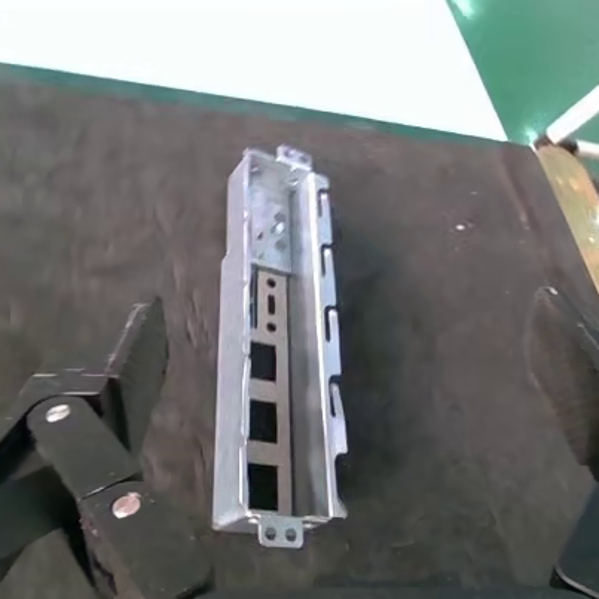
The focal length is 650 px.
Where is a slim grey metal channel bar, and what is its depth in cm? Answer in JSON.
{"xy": [278, 403], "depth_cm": 20.3}
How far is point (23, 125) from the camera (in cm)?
21.9
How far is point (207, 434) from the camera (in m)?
0.206
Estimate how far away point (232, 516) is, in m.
0.180
